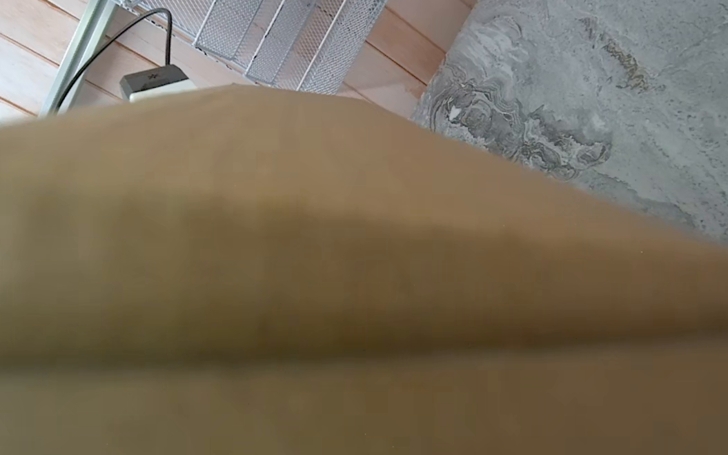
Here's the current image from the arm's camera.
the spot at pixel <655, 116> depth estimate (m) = 0.365
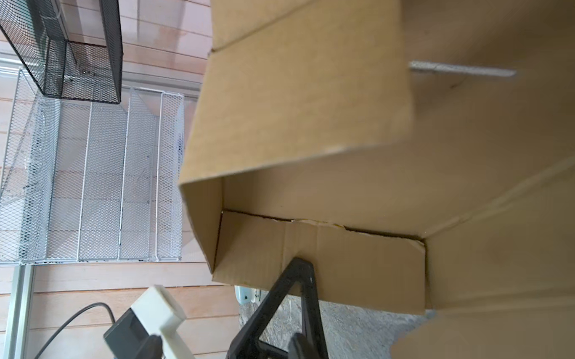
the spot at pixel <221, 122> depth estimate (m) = 0.068
